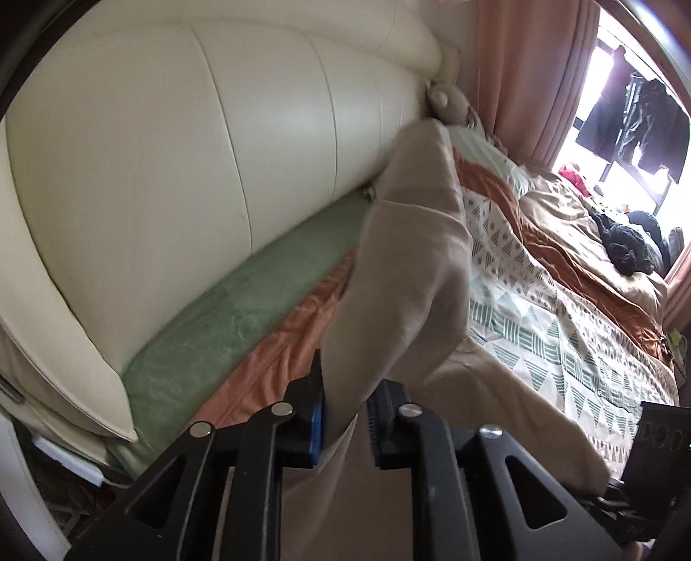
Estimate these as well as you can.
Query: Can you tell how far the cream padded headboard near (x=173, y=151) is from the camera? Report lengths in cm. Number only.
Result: 19.2
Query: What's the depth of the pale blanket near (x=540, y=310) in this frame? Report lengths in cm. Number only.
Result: 52.3
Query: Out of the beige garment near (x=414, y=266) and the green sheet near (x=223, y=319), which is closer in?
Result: beige garment
